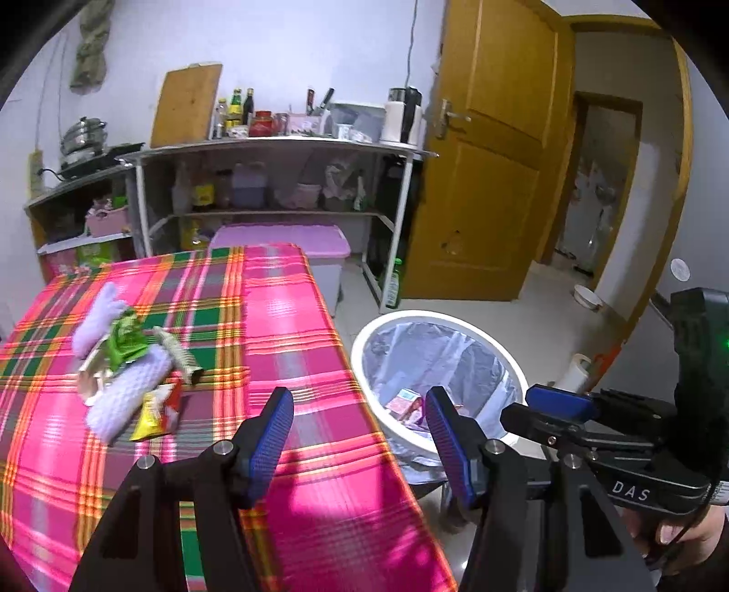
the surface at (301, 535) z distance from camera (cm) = 14.1
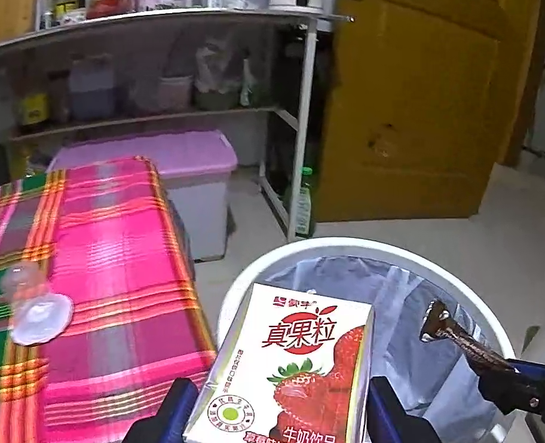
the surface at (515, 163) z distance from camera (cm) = 243.9
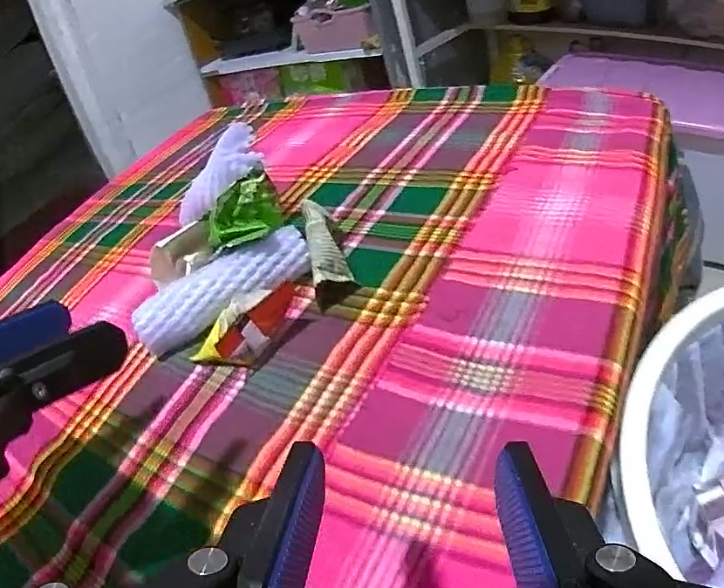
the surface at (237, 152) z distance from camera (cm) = 34.5
